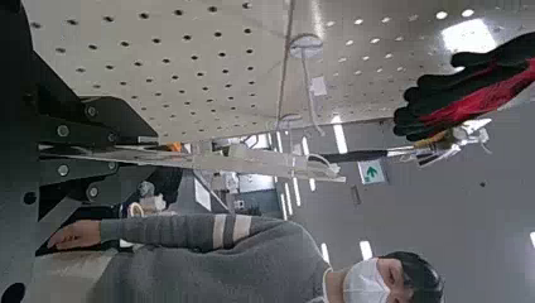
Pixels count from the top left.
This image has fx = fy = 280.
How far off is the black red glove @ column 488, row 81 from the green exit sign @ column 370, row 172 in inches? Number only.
105.2
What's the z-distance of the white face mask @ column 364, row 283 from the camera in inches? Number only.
28.4
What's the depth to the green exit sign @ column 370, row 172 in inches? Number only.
109.4
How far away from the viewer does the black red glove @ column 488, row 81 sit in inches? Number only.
9.9
